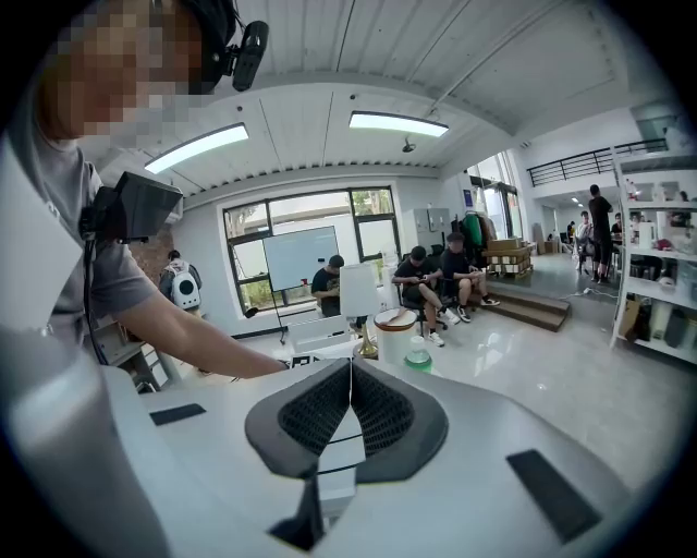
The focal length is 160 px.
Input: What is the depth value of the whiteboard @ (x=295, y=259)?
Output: Looks like 8.5 ft.
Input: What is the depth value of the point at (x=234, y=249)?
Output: Looks like 9.5 ft.
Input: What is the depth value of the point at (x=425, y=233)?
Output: Looks like 9.4 ft.
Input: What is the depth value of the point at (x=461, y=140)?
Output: Looks like 6.6 ft.
